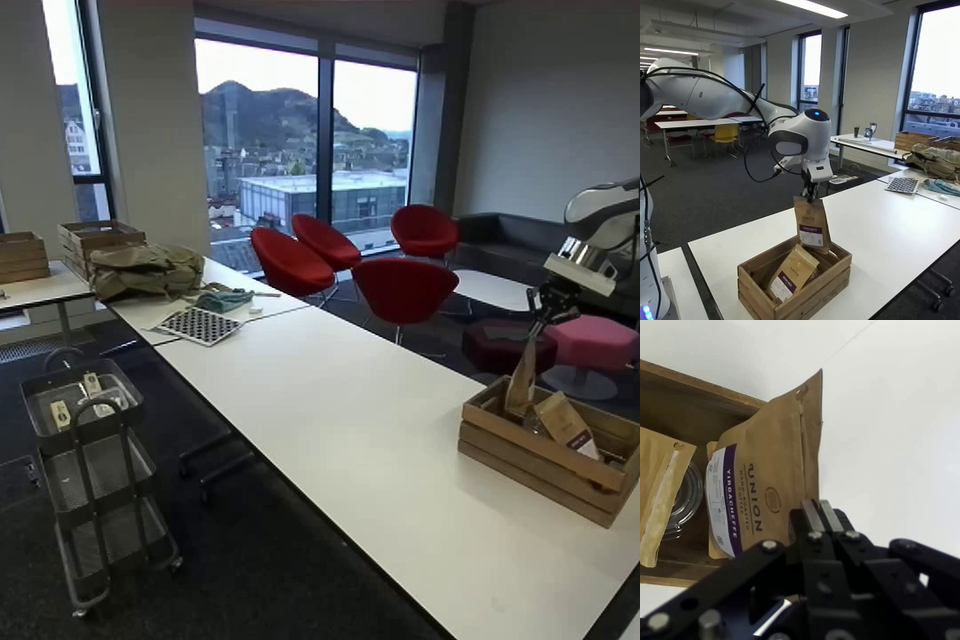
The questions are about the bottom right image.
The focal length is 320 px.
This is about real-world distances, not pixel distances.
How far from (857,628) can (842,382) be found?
519 millimetres

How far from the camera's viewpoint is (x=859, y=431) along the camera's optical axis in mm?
583

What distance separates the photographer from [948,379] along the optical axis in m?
0.659

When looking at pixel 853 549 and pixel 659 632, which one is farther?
pixel 853 549

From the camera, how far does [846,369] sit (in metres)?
0.553

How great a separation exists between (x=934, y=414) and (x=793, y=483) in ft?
1.839

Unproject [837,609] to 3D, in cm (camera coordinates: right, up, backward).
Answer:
(0.9, -3.3, -8.3)

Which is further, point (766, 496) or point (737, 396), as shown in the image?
point (737, 396)

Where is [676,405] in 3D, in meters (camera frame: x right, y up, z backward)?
(-0.173, 0.105, -0.429)

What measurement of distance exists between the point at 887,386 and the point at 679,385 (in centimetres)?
39.9

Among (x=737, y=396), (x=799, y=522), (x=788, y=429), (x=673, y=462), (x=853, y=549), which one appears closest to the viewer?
(x=853, y=549)

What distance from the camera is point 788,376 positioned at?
0.507m

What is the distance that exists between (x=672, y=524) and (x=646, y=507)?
6.6 cm

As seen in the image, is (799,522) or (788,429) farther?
(788,429)

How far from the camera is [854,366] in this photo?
0.559m

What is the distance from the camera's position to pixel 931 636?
2.97 inches

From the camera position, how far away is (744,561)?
0.110 metres

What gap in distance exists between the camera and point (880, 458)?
0.613 metres

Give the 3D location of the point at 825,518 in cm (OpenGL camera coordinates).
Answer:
(1.1, -1.8, -14.9)

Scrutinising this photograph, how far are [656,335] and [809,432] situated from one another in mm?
358

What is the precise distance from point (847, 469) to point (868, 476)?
1.90 inches

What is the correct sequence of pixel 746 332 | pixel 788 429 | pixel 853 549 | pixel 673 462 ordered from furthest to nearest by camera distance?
pixel 746 332
pixel 673 462
pixel 788 429
pixel 853 549

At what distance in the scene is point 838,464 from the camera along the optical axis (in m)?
0.573
